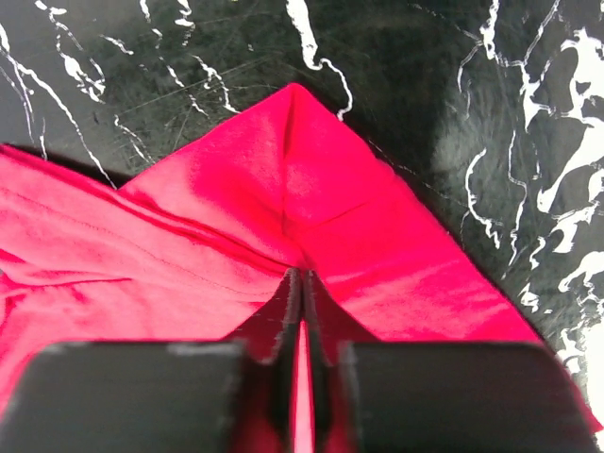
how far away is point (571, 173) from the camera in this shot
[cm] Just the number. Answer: 13
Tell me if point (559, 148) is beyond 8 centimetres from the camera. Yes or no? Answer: Yes.
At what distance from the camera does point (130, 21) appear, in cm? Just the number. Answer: 13
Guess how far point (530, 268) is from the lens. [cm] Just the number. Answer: 15
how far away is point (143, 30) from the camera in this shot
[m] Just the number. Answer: 0.14
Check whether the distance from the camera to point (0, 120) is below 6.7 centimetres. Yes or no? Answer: No.
